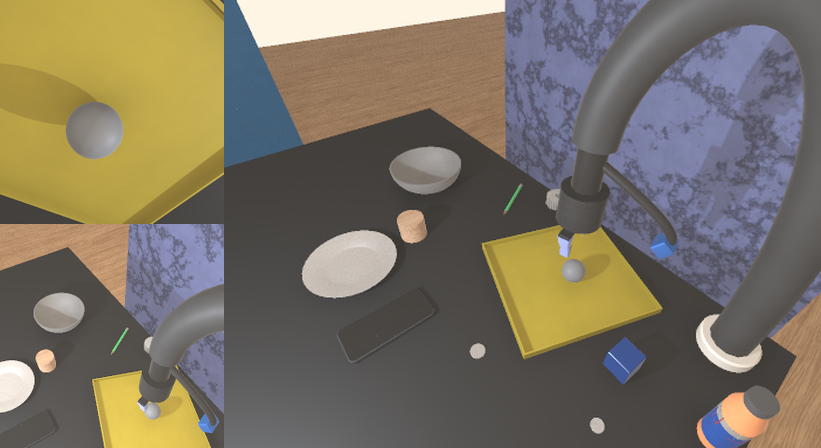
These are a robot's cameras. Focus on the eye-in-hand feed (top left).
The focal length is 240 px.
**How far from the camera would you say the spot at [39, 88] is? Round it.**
Maybe 18 centimetres.

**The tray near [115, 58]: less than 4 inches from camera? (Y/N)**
N

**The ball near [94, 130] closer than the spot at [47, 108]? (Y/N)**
Y

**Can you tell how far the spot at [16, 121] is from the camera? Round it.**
It's roughly 20 centimetres from the lens.

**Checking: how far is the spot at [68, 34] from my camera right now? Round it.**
Roughly 16 centimetres from the viewpoint.

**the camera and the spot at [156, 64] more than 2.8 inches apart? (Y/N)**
Y

